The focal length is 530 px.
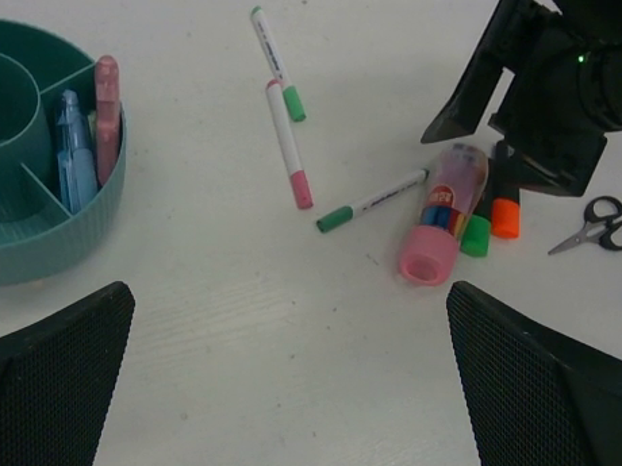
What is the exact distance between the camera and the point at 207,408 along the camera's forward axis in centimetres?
35.7

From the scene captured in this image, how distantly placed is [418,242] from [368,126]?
0.131 metres

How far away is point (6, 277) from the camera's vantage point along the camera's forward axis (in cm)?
31.4

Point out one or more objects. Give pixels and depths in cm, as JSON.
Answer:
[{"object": "pink-capped pen", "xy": [288, 146], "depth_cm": 44.8}, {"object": "green-capped pen", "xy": [273, 62], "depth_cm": 47.7}]

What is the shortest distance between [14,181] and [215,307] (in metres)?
0.156

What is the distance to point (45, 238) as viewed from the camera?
0.282 metres

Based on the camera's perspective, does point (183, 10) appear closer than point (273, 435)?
No

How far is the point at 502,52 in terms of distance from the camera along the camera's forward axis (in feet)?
1.146

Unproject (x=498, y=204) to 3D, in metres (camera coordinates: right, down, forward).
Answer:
(0.172, -0.026, 0.483)

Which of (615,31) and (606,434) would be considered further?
(615,31)

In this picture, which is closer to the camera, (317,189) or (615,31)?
(615,31)

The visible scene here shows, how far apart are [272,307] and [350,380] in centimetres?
8.0

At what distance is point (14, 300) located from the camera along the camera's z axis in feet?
1.135

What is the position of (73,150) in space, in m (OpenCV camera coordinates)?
(-0.142, -0.049, 0.314)

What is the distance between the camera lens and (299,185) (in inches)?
17.14

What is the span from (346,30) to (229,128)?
0.176 meters

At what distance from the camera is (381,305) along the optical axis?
425 millimetres

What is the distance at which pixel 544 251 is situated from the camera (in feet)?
1.629
